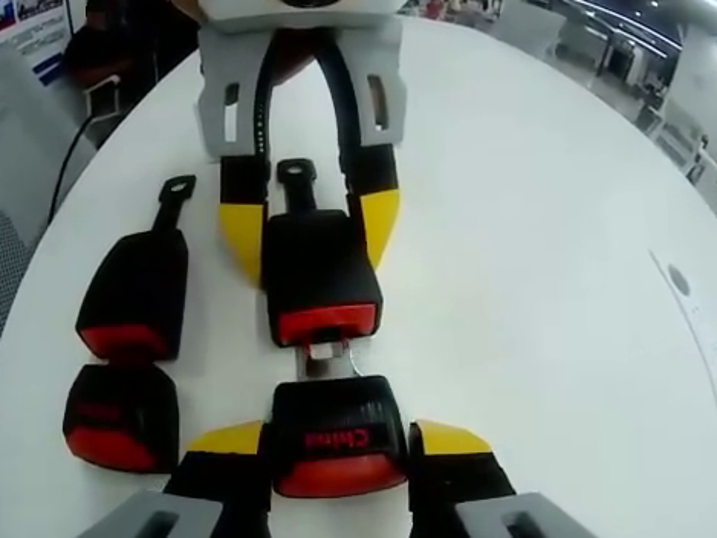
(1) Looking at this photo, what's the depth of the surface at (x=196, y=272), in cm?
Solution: 17.5 cm
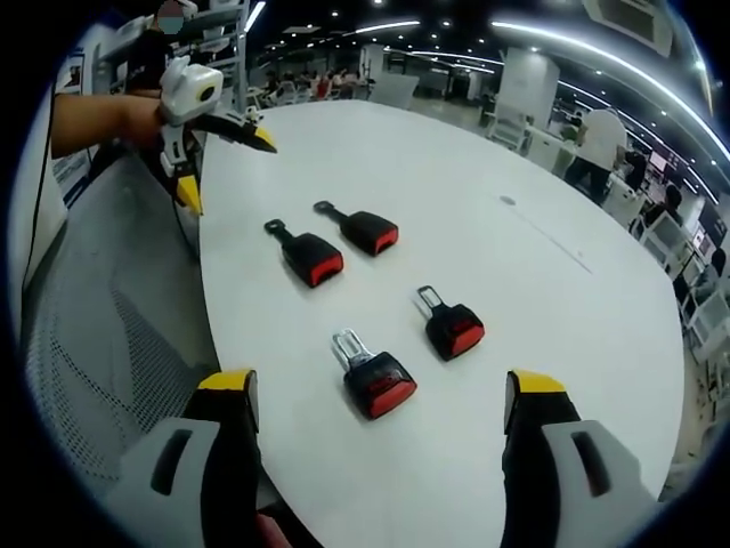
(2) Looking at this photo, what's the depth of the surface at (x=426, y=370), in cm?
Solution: 22.9 cm
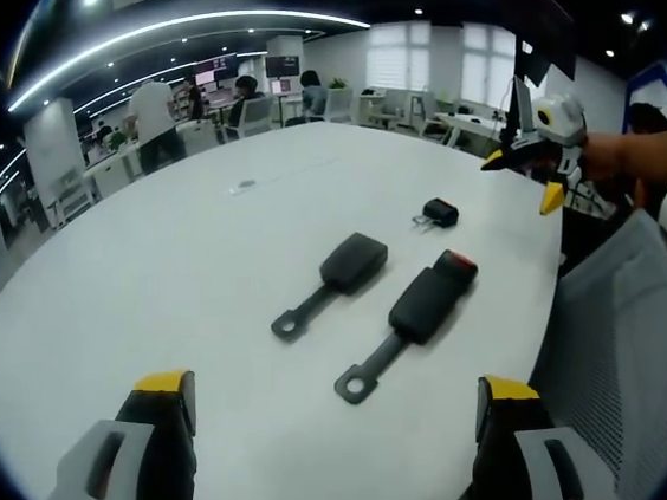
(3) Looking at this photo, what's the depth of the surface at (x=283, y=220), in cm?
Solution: 38.0 cm
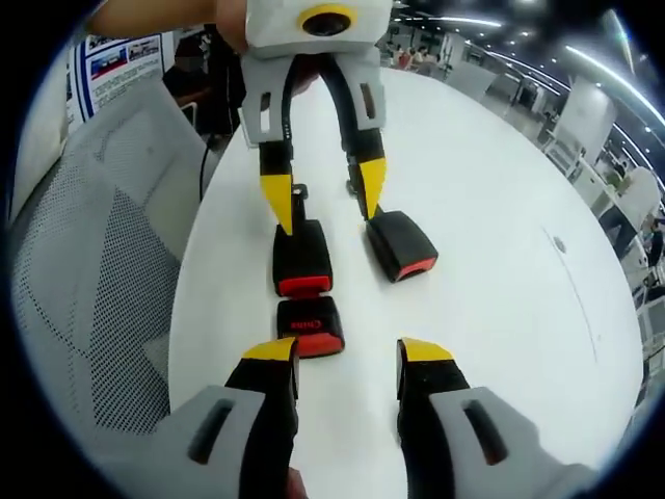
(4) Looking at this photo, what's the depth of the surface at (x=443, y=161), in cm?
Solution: 37.0 cm
